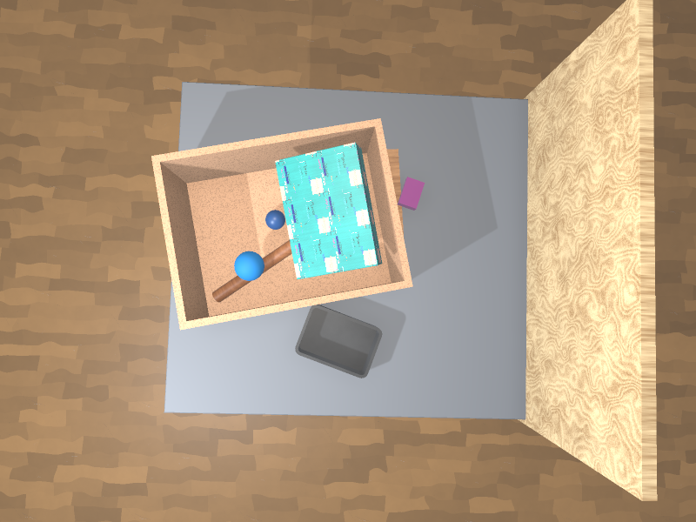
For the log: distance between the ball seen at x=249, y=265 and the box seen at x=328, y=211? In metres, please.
0.182 metres
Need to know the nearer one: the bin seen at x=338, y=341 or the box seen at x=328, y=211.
the box
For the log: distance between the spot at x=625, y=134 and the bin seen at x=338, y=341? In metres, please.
0.618 metres
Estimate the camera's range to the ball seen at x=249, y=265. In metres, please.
0.903 metres
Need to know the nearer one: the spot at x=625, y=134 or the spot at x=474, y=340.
the spot at x=625, y=134
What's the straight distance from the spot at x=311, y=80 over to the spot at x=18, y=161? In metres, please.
1.020 metres
